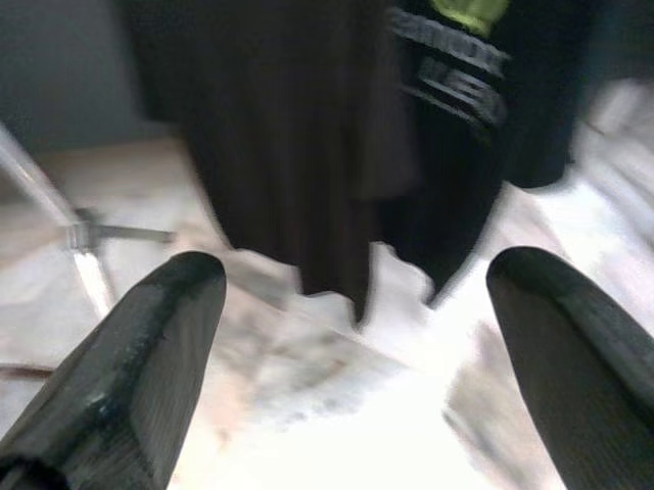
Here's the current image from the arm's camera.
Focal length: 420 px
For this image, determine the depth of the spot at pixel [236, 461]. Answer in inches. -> Looks like 26.0 inches.
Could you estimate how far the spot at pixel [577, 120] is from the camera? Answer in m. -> 0.411 meters.
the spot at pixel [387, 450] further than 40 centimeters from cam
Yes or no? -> yes
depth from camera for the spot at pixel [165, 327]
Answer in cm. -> I'd say 6.7 centimeters.
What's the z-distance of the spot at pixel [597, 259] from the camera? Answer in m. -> Maybe 0.880 meters.
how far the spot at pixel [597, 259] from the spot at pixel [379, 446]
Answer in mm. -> Around 614 millimeters.
